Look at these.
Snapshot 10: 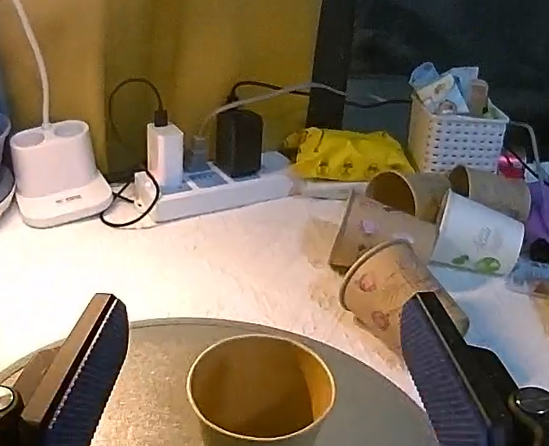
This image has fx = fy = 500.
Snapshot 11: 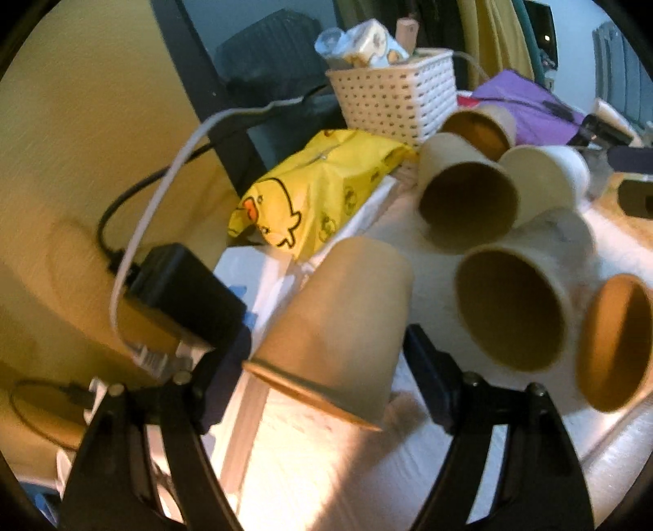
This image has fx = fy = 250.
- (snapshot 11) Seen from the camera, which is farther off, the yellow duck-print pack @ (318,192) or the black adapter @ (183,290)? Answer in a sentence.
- Of the pair the yellow duck-print pack @ (318,192) and the black adapter @ (183,290), the one farther out is the yellow duck-print pack.
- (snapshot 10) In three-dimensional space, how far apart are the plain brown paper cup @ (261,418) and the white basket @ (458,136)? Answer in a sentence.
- The white basket @ (458,136) lies at a distance from the plain brown paper cup @ (261,418) of about 15.2 in.
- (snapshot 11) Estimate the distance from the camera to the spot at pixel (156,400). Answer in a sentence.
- The distance from the camera to the spot at pixel (156,400) is 2.4 in.
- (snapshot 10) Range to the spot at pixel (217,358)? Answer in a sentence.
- The spot at pixel (217,358) sits 9.8 in from the camera.
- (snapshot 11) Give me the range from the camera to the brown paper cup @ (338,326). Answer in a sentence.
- The depth of the brown paper cup @ (338,326) is 3.5 in.
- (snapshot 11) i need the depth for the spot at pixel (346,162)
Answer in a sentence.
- By my estimate, the spot at pixel (346,162) is 6.4 in from the camera.
